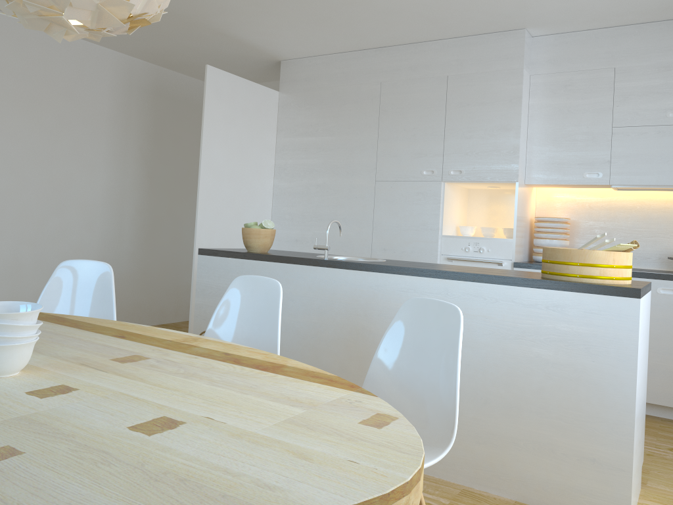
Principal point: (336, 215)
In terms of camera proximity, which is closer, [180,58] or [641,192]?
[641,192]

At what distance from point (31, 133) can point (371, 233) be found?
3.00 meters

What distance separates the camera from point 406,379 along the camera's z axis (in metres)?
1.91

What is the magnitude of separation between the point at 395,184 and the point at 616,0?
6.74 ft

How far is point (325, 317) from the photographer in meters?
3.04

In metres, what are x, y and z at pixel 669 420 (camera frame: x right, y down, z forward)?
(2.17, 1.33, 3.79)

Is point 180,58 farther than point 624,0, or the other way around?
point 180,58

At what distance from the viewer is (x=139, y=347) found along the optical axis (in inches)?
67.9

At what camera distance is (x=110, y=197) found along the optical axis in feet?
18.4

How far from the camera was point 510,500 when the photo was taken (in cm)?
248

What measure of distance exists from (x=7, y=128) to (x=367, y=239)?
310 cm

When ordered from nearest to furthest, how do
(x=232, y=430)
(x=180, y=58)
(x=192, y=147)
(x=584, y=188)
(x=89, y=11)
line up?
1. (x=232, y=430)
2. (x=89, y=11)
3. (x=584, y=188)
4. (x=180, y=58)
5. (x=192, y=147)

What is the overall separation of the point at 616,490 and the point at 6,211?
4.67 m

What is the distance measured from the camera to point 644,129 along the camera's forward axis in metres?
4.09

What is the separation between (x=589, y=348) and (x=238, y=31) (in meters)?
3.70

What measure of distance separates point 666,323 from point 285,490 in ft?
12.1

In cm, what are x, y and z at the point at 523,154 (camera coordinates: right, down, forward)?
(143, -46, 444)

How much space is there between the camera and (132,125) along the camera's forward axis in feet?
19.0

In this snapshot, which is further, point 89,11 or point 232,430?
point 89,11

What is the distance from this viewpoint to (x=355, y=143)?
16.7ft

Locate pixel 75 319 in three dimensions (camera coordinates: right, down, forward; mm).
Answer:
(-957, 379, 2131)

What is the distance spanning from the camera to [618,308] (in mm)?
2317

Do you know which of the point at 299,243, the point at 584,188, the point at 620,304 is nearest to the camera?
the point at 620,304
